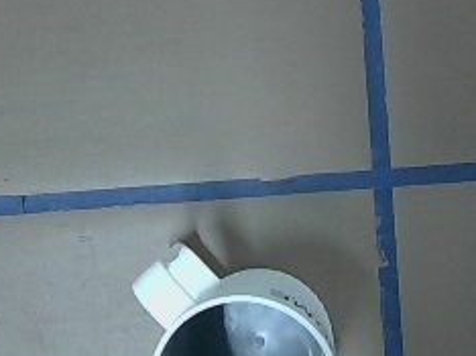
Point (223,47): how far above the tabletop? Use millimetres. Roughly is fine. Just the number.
0
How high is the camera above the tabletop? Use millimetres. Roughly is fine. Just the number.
497
